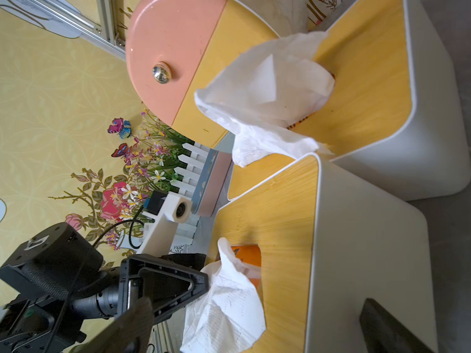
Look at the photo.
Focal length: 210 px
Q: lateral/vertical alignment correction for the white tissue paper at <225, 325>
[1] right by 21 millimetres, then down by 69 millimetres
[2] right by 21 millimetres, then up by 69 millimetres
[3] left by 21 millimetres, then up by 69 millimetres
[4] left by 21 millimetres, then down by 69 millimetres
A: [4] left by 21 millimetres, then down by 69 millimetres
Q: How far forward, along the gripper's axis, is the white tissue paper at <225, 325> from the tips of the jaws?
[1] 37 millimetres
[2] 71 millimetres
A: [1] 37 millimetres
